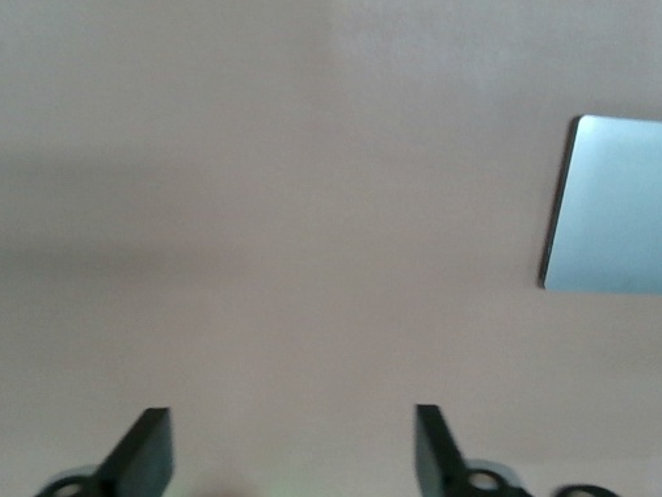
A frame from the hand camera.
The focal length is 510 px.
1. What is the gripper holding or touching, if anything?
Nothing
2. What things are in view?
Two dark gripper fingers, a flat silvery-blue object, a pale surface
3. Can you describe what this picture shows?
A plain, pale surface fills most of the view, with a flat silvery-blue object at the right edge and two dark gripper fingers at the bottom.
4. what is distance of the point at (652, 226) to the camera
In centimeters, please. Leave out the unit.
61.5
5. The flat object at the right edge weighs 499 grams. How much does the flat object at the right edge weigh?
It weighs 499 grams.
